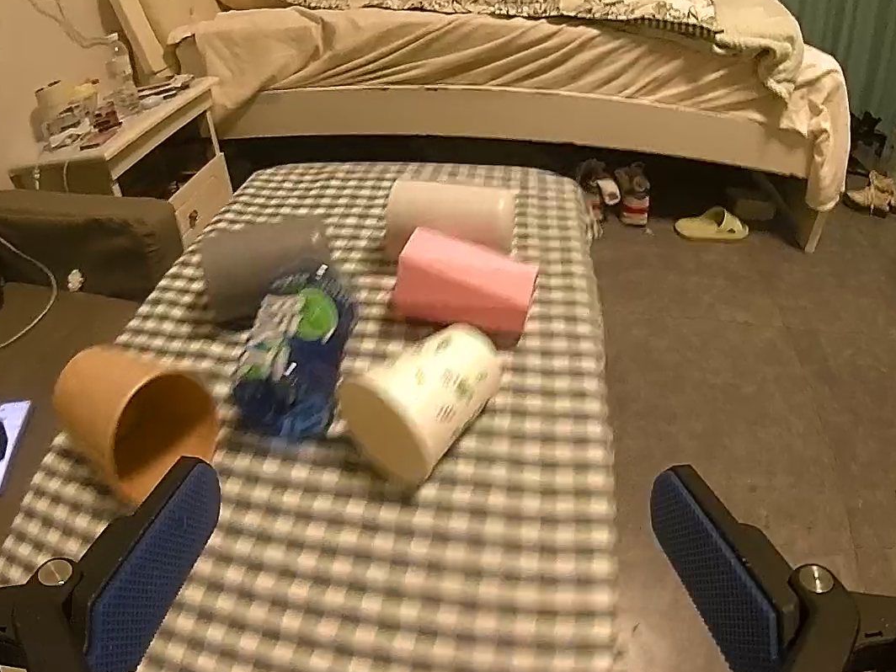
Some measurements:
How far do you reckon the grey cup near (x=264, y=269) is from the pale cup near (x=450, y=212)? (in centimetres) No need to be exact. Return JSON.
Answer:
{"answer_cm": 15}
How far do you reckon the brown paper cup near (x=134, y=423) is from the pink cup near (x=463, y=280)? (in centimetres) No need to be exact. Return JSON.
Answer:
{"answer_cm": 26}
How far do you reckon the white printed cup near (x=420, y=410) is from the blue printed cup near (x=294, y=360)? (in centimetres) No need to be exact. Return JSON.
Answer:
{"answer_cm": 8}
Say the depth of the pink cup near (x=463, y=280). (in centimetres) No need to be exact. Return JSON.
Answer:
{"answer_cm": 36}
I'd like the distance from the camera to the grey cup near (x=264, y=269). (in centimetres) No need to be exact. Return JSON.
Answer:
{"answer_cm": 38}
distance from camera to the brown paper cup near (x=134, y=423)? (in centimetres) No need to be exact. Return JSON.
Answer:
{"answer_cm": 32}
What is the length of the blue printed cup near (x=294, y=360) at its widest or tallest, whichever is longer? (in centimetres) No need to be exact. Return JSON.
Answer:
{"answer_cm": 11}
